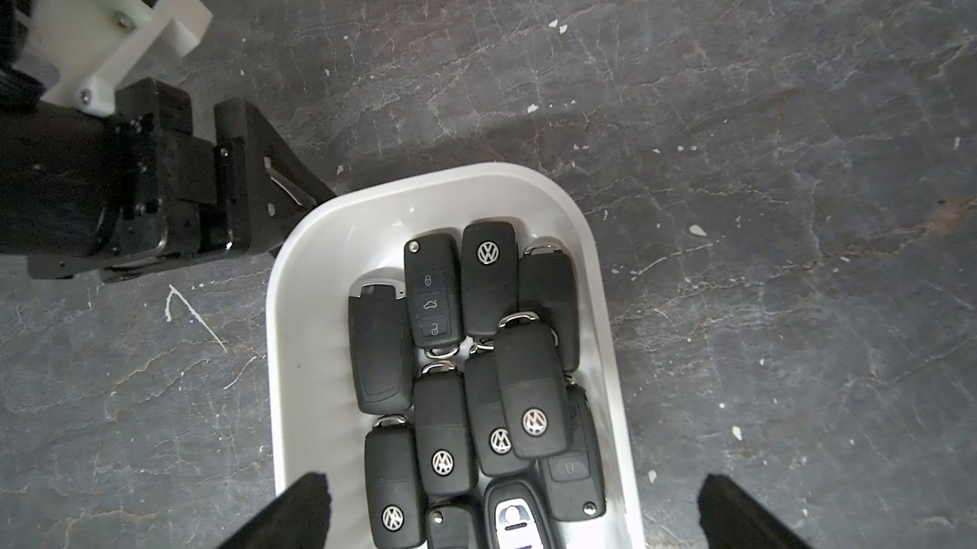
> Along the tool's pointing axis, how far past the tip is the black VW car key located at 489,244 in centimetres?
14.2
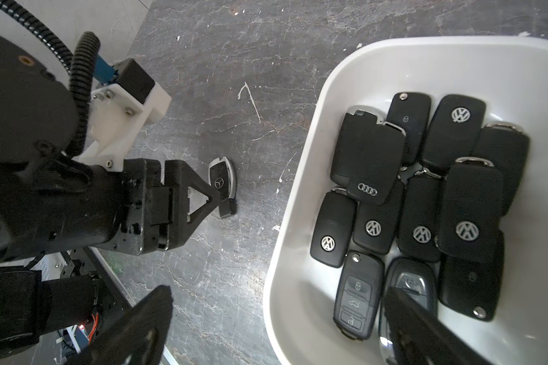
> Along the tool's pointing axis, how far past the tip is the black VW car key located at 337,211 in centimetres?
10.7
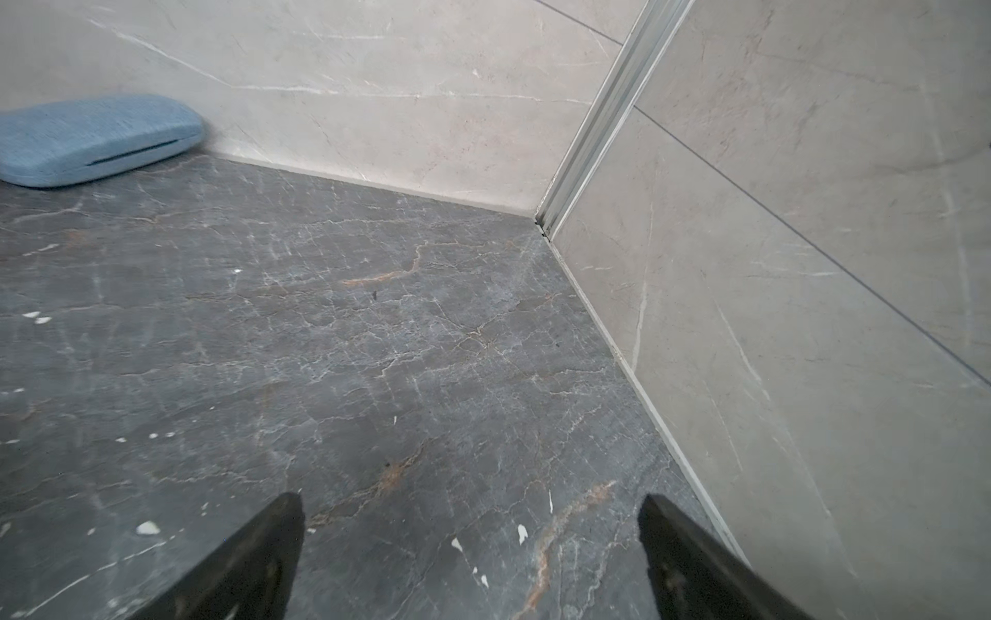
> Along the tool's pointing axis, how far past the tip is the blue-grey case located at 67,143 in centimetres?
22.4
